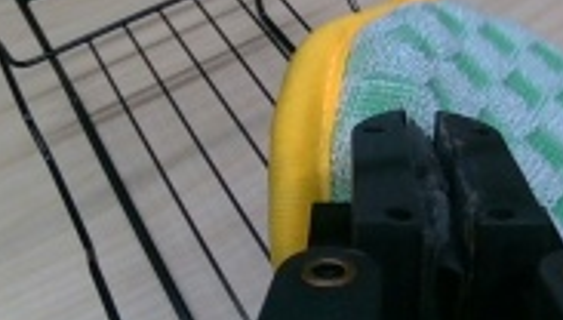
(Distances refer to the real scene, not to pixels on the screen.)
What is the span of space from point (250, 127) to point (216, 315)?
92 mm

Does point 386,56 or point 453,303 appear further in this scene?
point 386,56

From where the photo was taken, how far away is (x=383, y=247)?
0.078 meters

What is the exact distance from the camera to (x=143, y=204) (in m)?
0.300

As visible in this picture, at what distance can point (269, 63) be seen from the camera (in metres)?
0.340

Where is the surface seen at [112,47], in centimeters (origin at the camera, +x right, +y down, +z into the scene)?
(-8.7, -5.9, 36.1)

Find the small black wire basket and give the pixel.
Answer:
(158, 75)

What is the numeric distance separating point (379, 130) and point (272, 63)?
0.784 feet

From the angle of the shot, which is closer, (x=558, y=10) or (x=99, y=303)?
(x=99, y=303)

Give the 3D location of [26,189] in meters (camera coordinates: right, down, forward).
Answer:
(-0.113, 0.013, 0.315)

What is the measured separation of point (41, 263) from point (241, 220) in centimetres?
8.3

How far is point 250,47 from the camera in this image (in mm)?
347

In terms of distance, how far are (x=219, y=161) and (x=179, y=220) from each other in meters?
0.033

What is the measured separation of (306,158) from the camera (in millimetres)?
124

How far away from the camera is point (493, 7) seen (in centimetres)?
34.3

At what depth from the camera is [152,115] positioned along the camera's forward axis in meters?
0.329

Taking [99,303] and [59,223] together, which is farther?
[59,223]

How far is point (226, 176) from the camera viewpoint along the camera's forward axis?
0.991 feet
